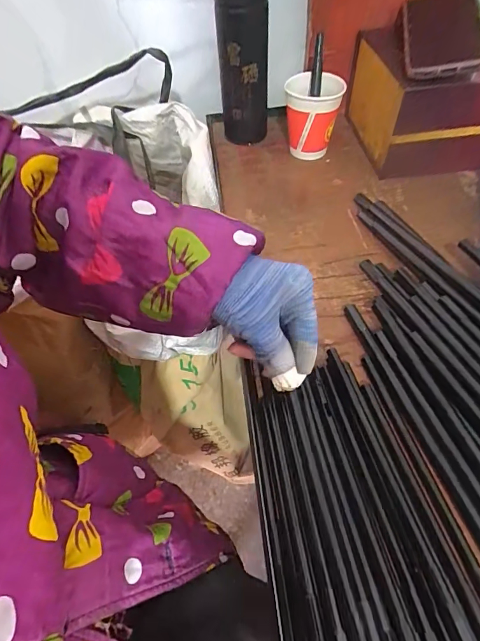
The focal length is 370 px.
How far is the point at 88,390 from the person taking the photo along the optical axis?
553 mm

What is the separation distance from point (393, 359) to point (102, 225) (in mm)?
261

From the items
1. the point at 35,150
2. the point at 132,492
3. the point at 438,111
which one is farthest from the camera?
the point at 438,111

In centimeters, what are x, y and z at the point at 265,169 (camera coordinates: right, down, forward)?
(3.6, -21.1, 51.8)

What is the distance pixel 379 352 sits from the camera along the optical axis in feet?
1.090

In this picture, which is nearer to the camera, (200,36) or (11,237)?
(11,237)

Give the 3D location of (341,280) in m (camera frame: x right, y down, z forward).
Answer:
(0.107, -0.042, 0.389)

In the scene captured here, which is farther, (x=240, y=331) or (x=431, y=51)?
(x=431, y=51)

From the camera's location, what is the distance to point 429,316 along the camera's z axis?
13.24 inches

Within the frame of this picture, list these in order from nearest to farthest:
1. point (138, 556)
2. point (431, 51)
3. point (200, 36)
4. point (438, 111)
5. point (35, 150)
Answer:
point (35, 150) → point (138, 556) → point (438, 111) → point (431, 51) → point (200, 36)

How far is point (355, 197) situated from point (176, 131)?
278 mm

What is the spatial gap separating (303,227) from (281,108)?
25.5 centimetres

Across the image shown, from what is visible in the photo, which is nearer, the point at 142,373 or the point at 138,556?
the point at 138,556

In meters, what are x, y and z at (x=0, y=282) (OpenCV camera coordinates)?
(-0.196, -0.031, 0.303)

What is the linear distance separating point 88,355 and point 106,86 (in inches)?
14.44

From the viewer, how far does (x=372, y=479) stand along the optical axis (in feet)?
0.893

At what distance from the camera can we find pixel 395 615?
8.56 inches

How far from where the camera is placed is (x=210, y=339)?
45.4 cm

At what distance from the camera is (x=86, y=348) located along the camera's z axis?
1.700 feet

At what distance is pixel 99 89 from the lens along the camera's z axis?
1.652 ft

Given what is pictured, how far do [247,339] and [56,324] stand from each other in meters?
0.308

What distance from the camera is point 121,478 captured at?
0.367m

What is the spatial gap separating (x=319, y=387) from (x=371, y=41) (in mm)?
513
